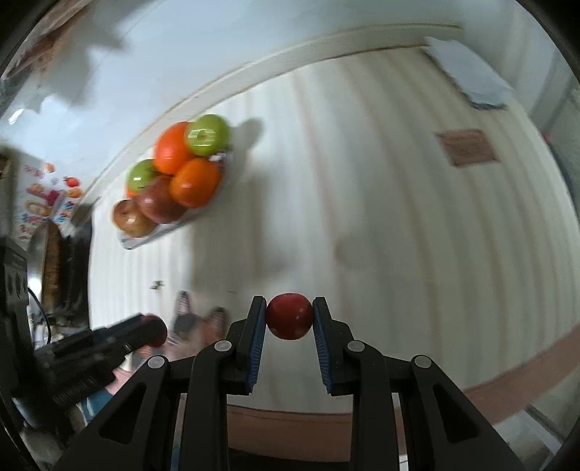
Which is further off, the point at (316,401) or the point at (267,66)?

The point at (267,66)

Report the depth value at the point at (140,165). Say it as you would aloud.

Twenty-six centimetres

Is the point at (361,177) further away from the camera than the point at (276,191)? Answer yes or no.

No

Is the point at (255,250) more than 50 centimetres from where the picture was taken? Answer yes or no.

No

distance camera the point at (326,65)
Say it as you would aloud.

Twenty-seven centimetres

